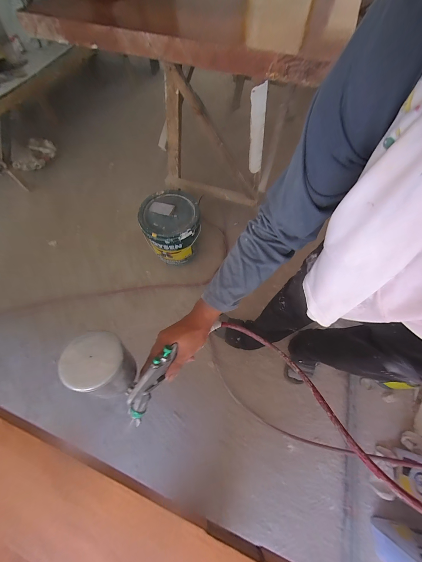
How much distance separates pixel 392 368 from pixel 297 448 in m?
0.64

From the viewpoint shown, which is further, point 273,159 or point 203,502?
point 273,159

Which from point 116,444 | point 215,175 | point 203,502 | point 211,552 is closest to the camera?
point 211,552

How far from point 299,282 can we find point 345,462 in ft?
2.65

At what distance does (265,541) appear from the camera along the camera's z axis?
782mm

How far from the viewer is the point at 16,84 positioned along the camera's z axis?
1.38 m

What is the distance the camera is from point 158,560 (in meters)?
0.33

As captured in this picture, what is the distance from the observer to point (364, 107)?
0.18 meters

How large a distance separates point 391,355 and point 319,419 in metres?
0.64

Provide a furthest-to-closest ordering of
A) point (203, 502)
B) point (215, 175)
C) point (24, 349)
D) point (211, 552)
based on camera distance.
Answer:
point (215, 175) > point (24, 349) > point (203, 502) > point (211, 552)

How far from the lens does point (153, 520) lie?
35.3cm

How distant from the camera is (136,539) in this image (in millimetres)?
345

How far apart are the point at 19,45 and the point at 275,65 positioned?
6.880ft

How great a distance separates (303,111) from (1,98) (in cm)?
181.5

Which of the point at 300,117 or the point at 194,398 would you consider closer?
the point at 194,398

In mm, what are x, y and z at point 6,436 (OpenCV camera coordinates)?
(-385, 293, 404)

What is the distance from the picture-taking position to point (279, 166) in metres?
1.16

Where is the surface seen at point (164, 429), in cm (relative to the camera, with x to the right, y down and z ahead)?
(-20.1, 64.7, 93.1)

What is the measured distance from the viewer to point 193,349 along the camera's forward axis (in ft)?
1.24

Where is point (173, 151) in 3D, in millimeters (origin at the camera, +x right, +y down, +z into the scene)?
(-208, -721, 1190)

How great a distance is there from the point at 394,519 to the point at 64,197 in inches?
95.13

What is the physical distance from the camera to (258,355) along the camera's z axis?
109.2 cm

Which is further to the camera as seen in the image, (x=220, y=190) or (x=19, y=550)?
(x=220, y=190)
